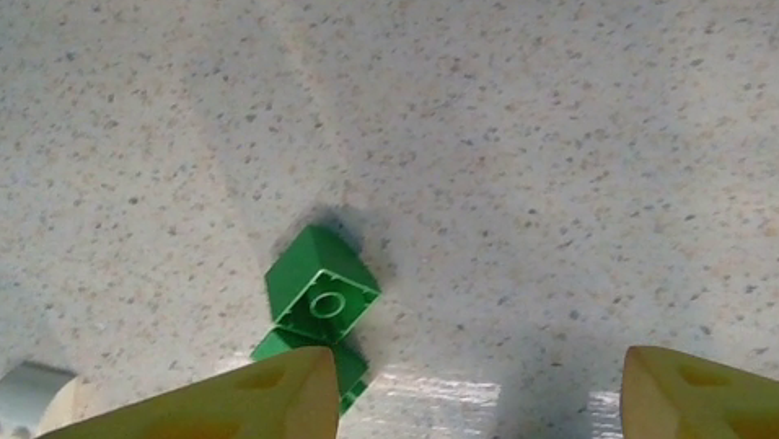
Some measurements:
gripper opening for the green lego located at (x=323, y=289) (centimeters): 4.2
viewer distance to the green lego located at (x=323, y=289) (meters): 0.248
